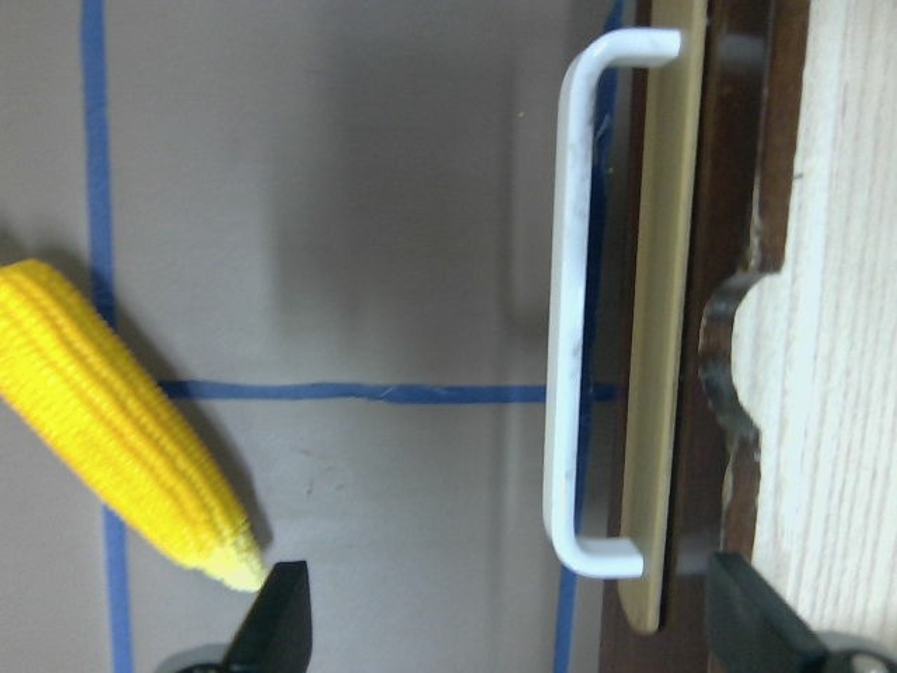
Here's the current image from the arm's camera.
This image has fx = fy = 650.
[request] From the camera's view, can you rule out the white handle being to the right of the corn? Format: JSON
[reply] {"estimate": "no"}
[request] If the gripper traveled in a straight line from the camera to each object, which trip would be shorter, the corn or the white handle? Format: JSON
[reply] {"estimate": "the white handle"}
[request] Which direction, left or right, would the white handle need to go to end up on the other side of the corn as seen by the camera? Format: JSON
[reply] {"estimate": "left"}
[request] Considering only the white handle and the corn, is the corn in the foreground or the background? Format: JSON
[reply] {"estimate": "the background"}
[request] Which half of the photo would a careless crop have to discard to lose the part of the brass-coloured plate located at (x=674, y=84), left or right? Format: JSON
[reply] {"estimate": "right"}
